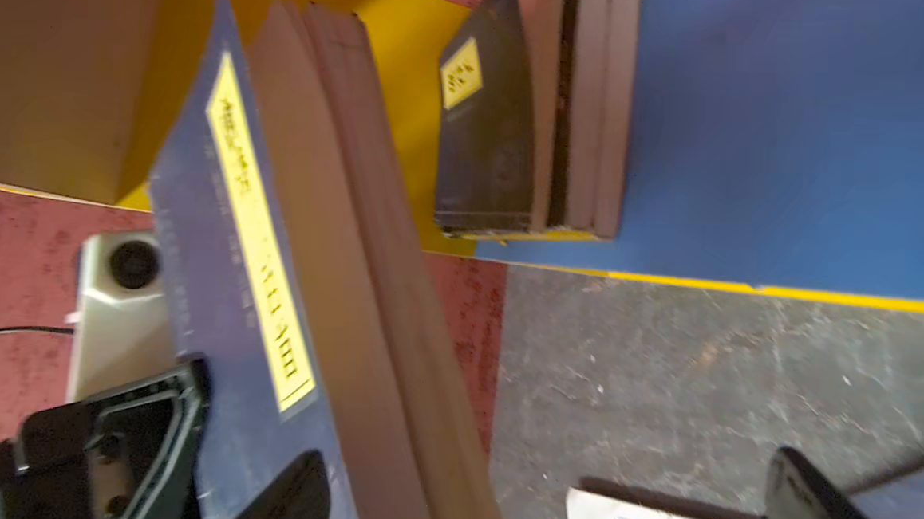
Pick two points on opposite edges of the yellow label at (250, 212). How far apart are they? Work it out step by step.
Actual size ≈ 9.3 cm
Edges: (216, 79), (298, 400)
Size in pixels = sqrt((298 - 216)^2 + (400 - 79)^2) = 331 px
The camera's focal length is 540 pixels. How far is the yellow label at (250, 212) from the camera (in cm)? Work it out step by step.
Depth = focal length * actual size / size in pixels = 540 * 9.3 / 331 = 15.2 cm
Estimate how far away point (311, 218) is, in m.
0.14
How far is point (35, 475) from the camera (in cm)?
20.4
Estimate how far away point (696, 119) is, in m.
0.23
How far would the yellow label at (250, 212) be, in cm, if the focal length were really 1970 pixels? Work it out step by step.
Depth = focal length * actual size / size in pixels = 1970 * 9.3 / 331 = 55.4 cm
